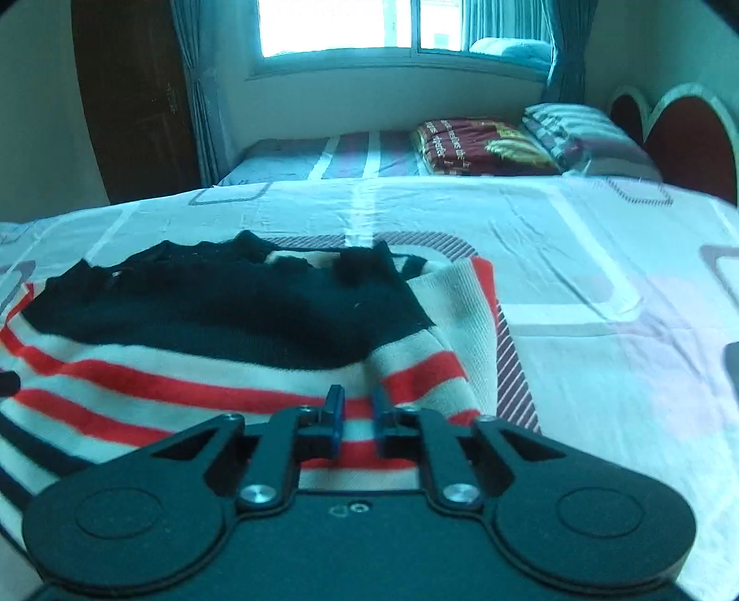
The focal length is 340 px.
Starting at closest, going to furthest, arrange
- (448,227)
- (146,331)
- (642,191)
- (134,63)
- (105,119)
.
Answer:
(146,331)
(448,227)
(642,191)
(134,63)
(105,119)

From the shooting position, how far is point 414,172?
118.0cm

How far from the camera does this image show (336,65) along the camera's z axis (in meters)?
1.412

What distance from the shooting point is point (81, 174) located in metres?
1.585

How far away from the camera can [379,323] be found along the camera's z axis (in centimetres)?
19.3

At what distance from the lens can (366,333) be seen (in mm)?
190

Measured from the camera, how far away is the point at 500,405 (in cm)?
17.2

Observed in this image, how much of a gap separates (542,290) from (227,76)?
189.2 cm

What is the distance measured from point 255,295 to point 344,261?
68 millimetres

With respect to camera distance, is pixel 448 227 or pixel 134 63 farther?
pixel 134 63

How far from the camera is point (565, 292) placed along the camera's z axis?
0.238 meters

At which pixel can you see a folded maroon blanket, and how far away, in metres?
(479, 145), 1.070 metres

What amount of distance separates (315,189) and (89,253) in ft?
0.999

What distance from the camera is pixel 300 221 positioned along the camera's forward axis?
0.332m

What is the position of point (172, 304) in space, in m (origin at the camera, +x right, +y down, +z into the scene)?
(-0.139, -0.008, 0.226)

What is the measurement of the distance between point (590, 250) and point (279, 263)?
0.935 feet

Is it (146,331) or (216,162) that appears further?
(216,162)

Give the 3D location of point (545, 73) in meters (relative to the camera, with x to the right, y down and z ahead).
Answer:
(0.997, -1.306, 1.328)

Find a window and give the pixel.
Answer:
(360, 27)
